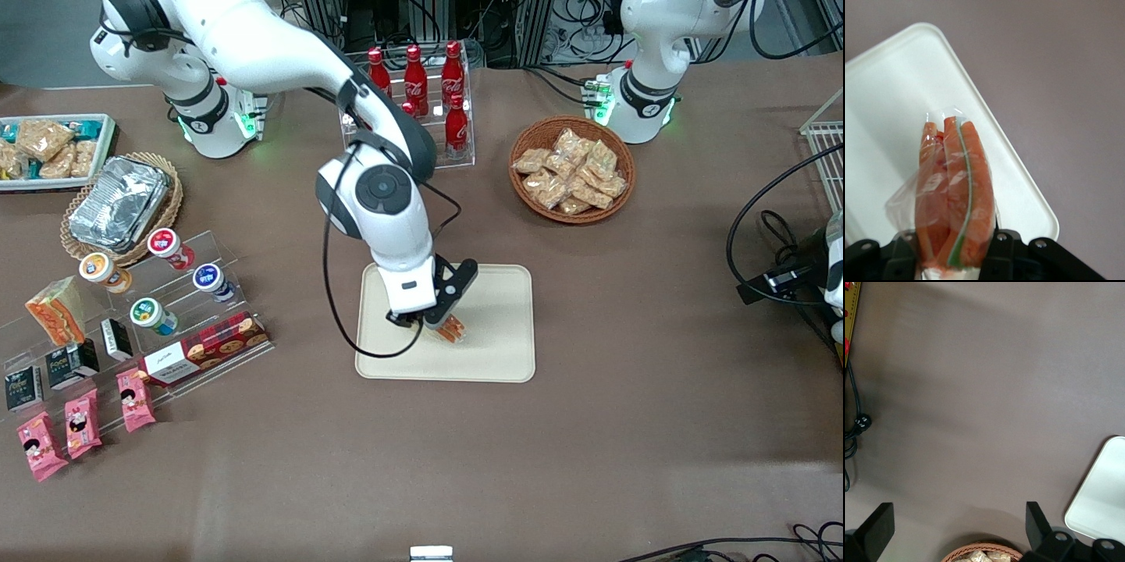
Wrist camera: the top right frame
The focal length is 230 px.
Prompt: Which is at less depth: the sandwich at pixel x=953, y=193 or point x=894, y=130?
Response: The sandwich at pixel x=953, y=193, I think.

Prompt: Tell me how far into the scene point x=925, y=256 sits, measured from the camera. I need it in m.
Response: Approximately 0.102m.

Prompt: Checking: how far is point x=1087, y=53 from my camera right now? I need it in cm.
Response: Maybe 35.6cm.

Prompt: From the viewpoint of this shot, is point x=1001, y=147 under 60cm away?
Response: Yes

